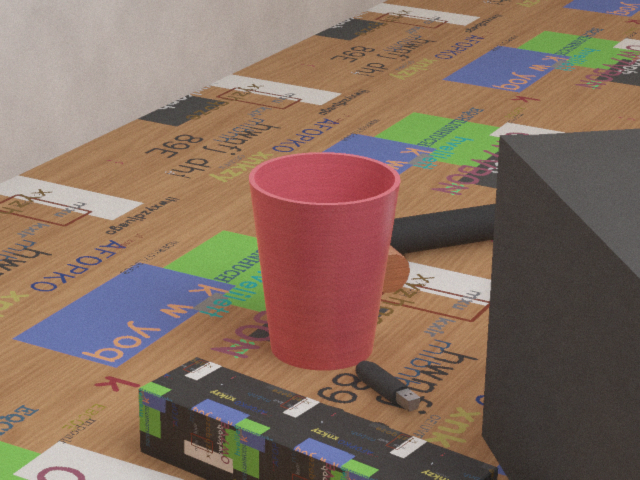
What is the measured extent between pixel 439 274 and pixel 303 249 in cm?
19.0

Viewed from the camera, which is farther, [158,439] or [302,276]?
[302,276]

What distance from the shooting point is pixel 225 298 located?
1.018 m

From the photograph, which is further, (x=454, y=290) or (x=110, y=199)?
(x=110, y=199)

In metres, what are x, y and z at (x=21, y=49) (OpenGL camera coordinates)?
(-0.222, 0.141, -1.194)

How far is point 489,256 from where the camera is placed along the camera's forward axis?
3.567 ft

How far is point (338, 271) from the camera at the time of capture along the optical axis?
0.897m

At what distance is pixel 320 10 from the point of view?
1.604 meters

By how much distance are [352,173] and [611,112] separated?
0.495 m

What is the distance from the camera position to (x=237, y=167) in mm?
1243

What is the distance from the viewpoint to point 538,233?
0.749 meters

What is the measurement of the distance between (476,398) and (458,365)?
41 mm

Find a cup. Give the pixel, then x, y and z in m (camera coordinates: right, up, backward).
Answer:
(323, 253), at (0.002, -0.007, -0.890)

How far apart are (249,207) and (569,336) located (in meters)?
0.480

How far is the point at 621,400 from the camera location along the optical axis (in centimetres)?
66.3

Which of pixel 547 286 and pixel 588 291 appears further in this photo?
pixel 547 286

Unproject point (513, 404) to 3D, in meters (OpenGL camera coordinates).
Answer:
(0.097, -0.082, -0.803)

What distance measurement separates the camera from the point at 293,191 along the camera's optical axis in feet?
3.127
